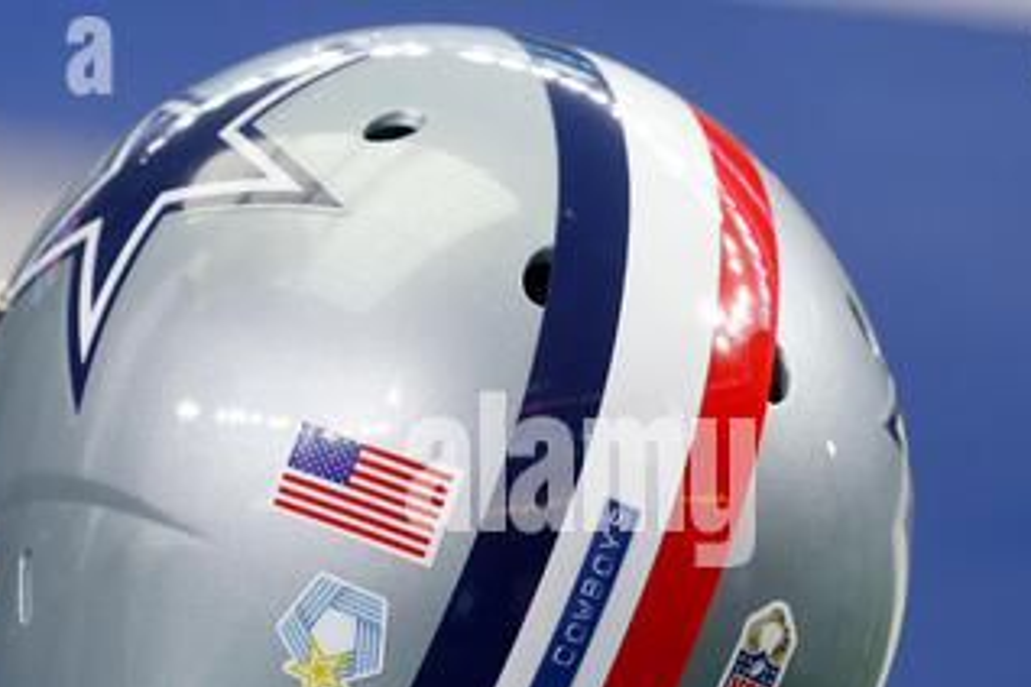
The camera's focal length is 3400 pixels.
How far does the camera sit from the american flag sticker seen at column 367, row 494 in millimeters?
Maybe 858 mm.
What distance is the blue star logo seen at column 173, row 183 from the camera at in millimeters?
It's about 902 mm away.
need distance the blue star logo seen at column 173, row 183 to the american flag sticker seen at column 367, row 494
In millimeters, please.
108 mm
